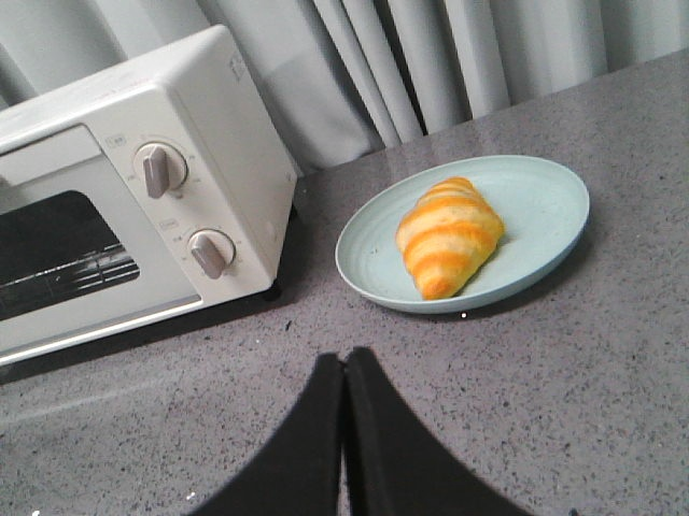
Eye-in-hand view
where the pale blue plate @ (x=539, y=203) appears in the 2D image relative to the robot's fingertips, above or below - above
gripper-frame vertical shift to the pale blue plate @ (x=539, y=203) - 47 mm down
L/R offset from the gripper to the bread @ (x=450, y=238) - 77 mm right
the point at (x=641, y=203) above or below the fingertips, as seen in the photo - above
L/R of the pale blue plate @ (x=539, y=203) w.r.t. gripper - right
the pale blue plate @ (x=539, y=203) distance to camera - 431 mm
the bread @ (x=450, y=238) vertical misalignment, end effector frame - 57 mm down
